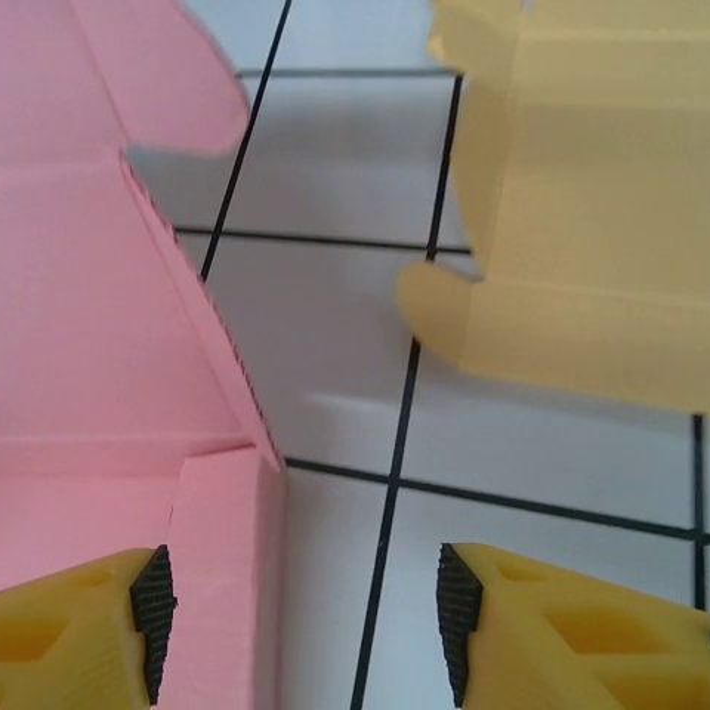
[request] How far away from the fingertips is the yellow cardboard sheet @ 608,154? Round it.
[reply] 0.23 m.
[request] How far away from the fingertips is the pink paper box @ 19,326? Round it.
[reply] 0.12 m.
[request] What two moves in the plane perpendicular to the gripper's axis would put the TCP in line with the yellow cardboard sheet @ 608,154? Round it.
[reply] 0.13 m to the right; 0.04 m up.
